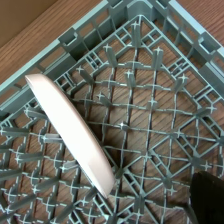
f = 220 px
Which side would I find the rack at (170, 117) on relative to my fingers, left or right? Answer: right
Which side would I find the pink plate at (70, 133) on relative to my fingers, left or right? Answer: left
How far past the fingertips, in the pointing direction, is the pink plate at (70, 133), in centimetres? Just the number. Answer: 10.0
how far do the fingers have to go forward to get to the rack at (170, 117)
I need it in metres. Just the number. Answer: 0.248
